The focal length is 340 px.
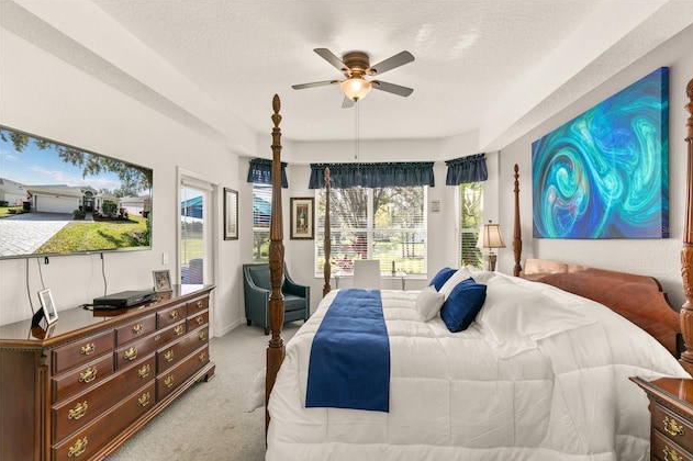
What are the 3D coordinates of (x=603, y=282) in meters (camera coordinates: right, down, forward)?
(1.68, 0.34, 2.24)

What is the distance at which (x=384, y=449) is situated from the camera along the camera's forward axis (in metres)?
1.70

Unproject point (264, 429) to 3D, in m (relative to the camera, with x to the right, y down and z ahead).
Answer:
(-0.57, 1.38, 2.38)

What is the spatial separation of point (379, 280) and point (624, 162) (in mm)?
3171

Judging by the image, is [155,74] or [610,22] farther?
[155,74]

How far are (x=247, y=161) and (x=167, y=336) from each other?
307 cm

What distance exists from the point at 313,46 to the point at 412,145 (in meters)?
2.97

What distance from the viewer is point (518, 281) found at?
252 cm

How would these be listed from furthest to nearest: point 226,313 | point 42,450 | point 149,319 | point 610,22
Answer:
point 226,313, point 149,319, point 610,22, point 42,450

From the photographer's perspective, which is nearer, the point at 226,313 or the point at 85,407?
the point at 85,407

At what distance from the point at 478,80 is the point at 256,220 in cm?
358

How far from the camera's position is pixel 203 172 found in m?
4.05

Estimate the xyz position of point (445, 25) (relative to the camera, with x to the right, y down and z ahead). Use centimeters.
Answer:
(67, -139, 231)

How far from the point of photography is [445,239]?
17.5ft

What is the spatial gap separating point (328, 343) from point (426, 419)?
0.61 metres

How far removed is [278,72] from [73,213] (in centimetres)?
189

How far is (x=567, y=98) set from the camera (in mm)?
2744

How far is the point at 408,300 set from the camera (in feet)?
10.0

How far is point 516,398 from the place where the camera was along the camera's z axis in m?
1.69

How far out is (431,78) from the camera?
3109 mm

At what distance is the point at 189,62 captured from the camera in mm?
2785

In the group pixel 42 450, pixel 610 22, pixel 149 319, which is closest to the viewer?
pixel 42 450

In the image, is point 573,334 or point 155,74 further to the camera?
point 155,74
